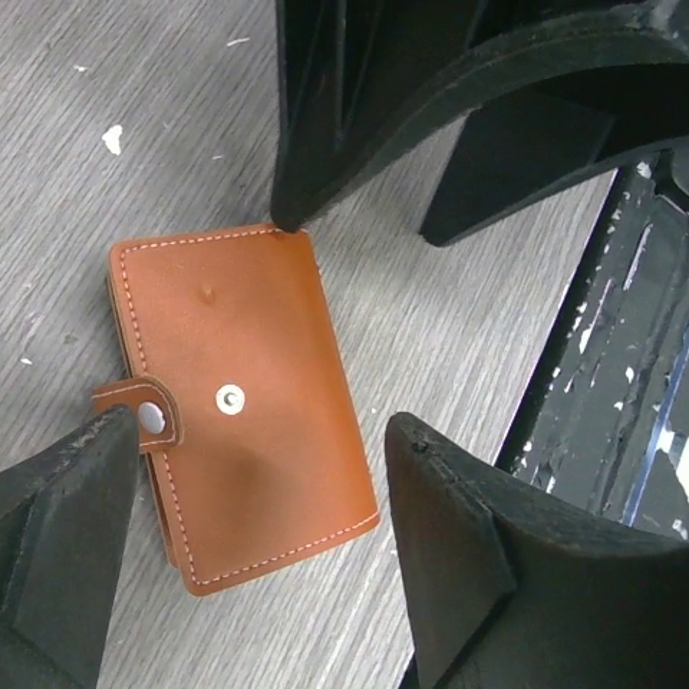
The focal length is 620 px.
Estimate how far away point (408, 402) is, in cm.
24.1
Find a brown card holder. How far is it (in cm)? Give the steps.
Pixel: (233, 391)
Edges: (179, 236), (266, 571)
Apparent span = √((266 − 179)² + (571 − 236)²) = 346 px
Physical span ≈ 10.3 cm
Depth = focal length × physical span ÷ apparent span = 620 × 10.3 ÷ 346 = 18.5 cm
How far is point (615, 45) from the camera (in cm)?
10.4
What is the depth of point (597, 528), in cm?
7.7
